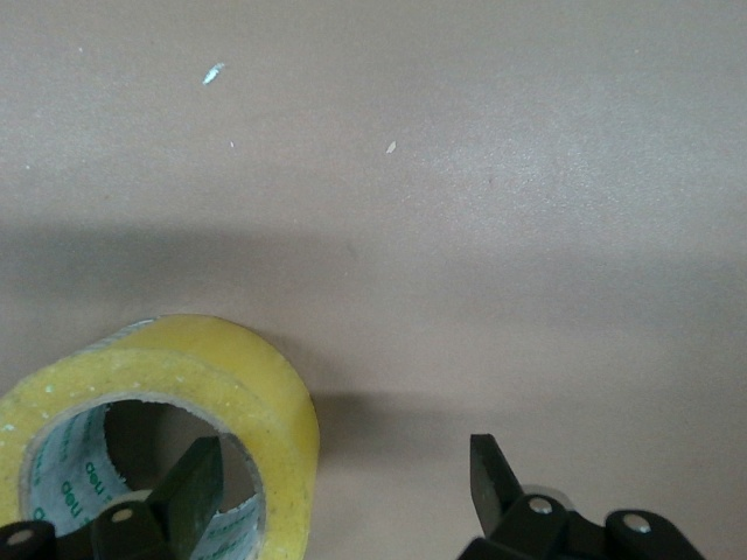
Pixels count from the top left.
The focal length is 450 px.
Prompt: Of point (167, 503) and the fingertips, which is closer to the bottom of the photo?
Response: Point (167, 503) is nearer the bottom of the photo than the fingertips.

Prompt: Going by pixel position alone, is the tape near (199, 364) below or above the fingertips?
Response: The tape near (199, 364) appears above the fingertips in the shot.

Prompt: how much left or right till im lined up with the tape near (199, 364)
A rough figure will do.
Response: About 0.04 m left.

